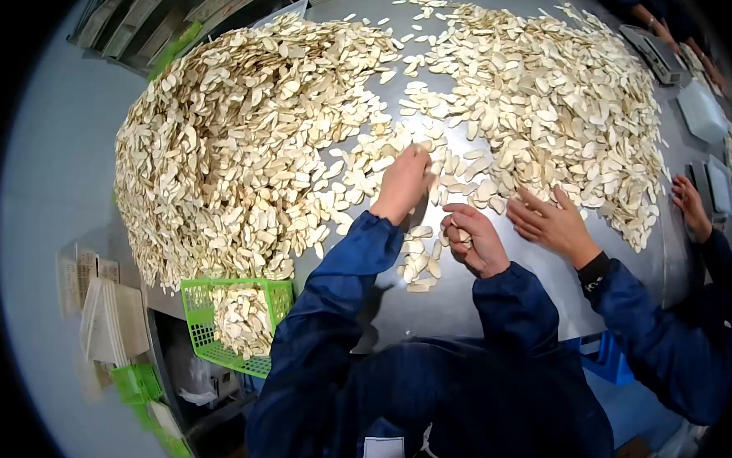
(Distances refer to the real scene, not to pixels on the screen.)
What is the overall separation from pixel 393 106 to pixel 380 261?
334mm

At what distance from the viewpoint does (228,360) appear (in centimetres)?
49.1

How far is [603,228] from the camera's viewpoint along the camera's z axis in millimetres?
324

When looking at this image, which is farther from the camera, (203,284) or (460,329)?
(203,284)

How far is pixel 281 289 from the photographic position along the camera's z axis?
491 mm

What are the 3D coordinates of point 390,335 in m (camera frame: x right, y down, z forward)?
(0.045, 0.203, 0.449)

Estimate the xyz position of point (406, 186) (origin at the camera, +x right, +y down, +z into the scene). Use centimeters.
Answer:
(6.2, -6.5, 38.1)

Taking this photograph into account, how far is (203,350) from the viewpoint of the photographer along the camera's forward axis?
53.2 cm

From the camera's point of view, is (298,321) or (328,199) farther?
(328,199)

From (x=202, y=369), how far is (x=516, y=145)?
1.76m

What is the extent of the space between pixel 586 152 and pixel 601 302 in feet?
0.88

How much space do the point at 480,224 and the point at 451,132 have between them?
0.20m

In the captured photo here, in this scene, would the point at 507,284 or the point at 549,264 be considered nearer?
the point at 507,284

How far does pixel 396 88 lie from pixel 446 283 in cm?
42.2

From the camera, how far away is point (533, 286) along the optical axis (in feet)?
1.06

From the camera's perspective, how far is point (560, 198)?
310 millimetres

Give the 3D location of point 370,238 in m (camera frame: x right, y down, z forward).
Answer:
(0.006, 0.013, 0.352)

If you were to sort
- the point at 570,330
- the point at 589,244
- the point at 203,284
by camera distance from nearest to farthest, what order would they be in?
the point at 589,244 < the point at 570,330 < the point at 203,284

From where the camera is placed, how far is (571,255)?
1.021 ft

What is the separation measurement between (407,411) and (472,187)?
371mm

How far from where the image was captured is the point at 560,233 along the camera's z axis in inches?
12.48

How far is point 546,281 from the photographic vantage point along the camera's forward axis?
0.36 meters

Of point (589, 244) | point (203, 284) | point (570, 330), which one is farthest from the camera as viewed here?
point (203, 284)
